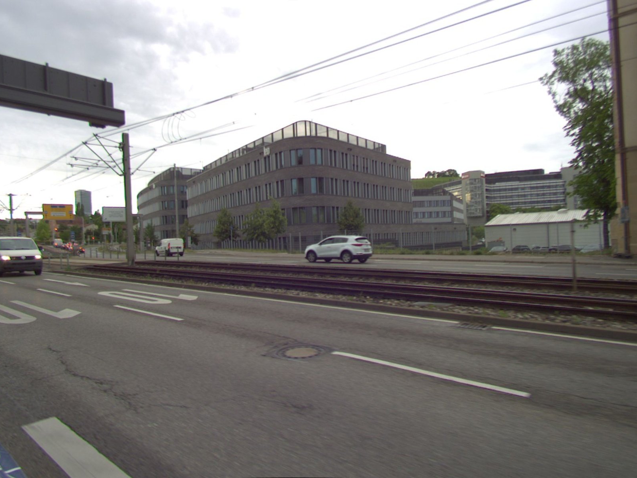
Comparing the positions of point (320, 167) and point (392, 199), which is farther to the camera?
point (392, 199)

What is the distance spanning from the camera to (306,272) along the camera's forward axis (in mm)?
16146

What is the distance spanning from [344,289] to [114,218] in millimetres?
67515

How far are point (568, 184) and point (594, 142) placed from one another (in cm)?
548

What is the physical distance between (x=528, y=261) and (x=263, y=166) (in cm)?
3882

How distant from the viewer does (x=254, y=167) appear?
186 feet

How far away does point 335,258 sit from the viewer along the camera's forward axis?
23767mm

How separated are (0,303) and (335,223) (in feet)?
138

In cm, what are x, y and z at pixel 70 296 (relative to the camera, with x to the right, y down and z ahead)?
(-714, 161, 1105)

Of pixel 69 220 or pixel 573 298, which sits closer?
pixel 573 298

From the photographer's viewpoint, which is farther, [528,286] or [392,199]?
[392,199]

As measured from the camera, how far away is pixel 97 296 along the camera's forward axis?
11.2m

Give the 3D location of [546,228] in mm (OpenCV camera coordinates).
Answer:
(39645, -1801, 71726)

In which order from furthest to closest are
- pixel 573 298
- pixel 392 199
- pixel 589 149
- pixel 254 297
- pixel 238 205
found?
pixel 392 199 → pixel 238 205 → pixel 589 149 → pixel 254 297 → pixel 573 298

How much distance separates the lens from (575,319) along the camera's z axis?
264 inches

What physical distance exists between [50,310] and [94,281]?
796 centimetres

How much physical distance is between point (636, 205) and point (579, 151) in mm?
19025

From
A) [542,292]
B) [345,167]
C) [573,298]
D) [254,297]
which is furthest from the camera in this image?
[345,167]

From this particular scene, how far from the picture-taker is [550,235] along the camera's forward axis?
71.5 metres

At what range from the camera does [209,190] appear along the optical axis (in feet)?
227

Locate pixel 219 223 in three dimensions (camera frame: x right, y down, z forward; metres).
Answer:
(-16.90, -2.60, 66.49)

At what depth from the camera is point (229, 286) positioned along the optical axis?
490 inches

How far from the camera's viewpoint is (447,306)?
8004 mm
